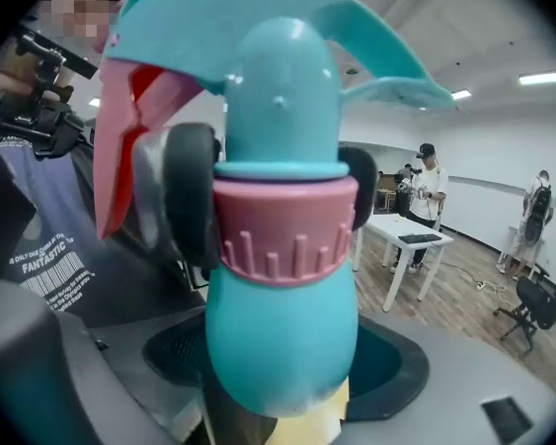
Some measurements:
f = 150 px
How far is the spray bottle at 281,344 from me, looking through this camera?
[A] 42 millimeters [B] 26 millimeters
[A]

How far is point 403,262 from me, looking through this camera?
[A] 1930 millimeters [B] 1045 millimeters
[B]

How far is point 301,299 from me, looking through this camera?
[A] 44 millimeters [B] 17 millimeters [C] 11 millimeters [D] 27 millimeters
[A]

